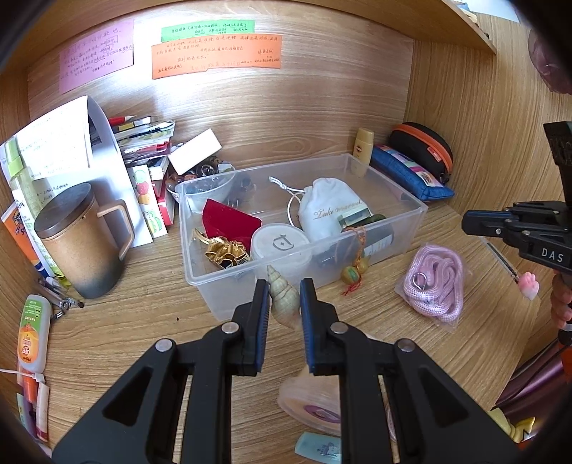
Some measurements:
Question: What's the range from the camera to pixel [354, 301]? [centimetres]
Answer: 21.6 centimetres.

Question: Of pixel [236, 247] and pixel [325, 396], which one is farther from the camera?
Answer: Pixel [236, 247].

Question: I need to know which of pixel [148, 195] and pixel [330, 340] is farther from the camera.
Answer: Pixel [148, 195].

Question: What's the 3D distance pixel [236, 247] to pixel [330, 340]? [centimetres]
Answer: 17.1 centimetres.

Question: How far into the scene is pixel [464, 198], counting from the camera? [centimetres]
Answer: 33.6 centimetres.

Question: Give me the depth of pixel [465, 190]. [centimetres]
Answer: 33.1 centimetres.

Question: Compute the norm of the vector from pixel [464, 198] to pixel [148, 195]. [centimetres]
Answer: 55.0 centimetres.

